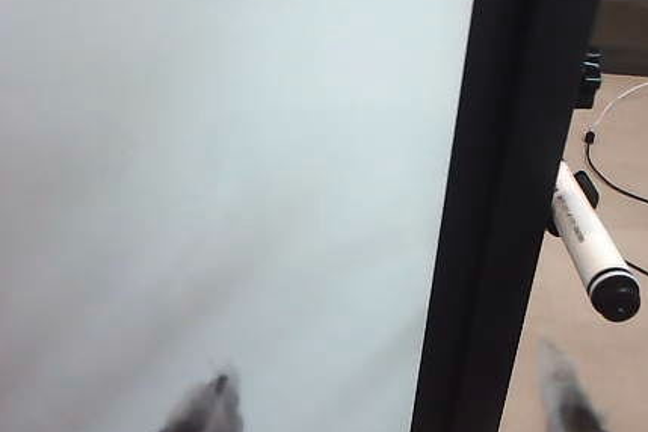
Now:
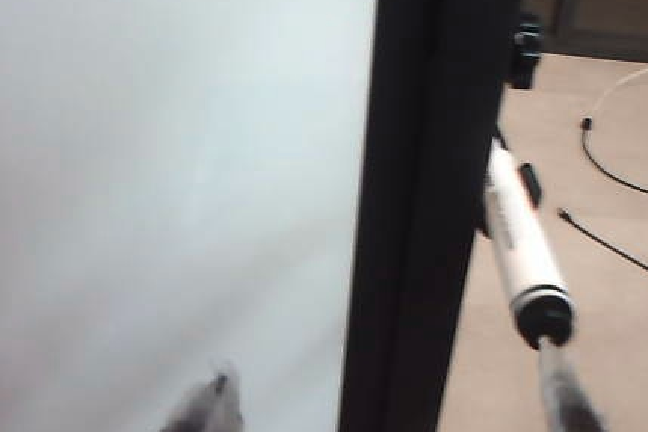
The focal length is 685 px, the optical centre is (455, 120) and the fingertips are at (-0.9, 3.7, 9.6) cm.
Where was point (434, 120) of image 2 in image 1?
[516, 135]
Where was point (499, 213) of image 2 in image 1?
[567, 213]
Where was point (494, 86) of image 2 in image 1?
[567, 107]
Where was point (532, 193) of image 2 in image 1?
[589, 196]
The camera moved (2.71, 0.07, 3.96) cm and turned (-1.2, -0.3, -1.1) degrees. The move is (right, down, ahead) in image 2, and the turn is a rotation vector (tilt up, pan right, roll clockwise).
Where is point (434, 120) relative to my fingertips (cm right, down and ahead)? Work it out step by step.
Match in image 1: (516, 135)
Lens distortion: small
With the camera's turn undone = (516, 135) rotated by (1.2, 0.3, 1.1) degrees = (519, 122)
Parallax in x = 519 - 434 = 85 px
Pixels from centre = 519 - 455 = 64 px
Depth = (focal length * move right - pixels from centre * move ahead) / parallax = (685 * 2.71 - 64 * 3.96) / 85 = (1856.35 - 253.44) / 85 = 1602.91 / 85 = 18.9 cm
Right of the camera = (x - centre x) * depth / focal length = (434 - 455) * 18.9 / 685 = -0.6 cm
Down from the camera = (y - centre y) * depth / focal length = (120 - 120) * 18.9 / 685 = 0.0 cm
From the fingertips = (right, down, depth) - fingertips = (-0.6, 0.0, 18.9) - (-0.9, 3.7, 9.6) = (0.3, -3.7, 9.3) cm
Would the fingertips close on that exact spot? no
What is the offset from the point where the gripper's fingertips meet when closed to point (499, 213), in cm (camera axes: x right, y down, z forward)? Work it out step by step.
Match in image 1: (567, 213)
Lens distortion: small
With the camera's turn undone = (567, 213) rotated by (1.2, 0.3, 1.1) degrees = (569, 201)
Parallax in x = 569 - 499 = 70 px
Pixels from centre = 569 - 455 = 114 px
Depth = (focal length * move right - pixels from centre * move ahead) / parallax = (685 * 2.71 - 114 * 3.96) / 70 = (1856.35 - 451.44) / 70 = 1404.91 / 70 = 20.1 cm
Right of the camera = (x - centre x) * depth / focal length = (499 - 455) * 20.1 / 685 = 1.3 cm
Down from the camera = (y - centre y) * depth / focal length = (213 - 120) * 20.1 / 685 = 2.7 cm
From the fingertips = (right, down, depth) - fingertips = (1.3, 2.7, 20.1) - (-0.9, 3.7, 9.6) = (2.2, -1.0, 10.5) cm
Would the fingertips close on that exact spot? no
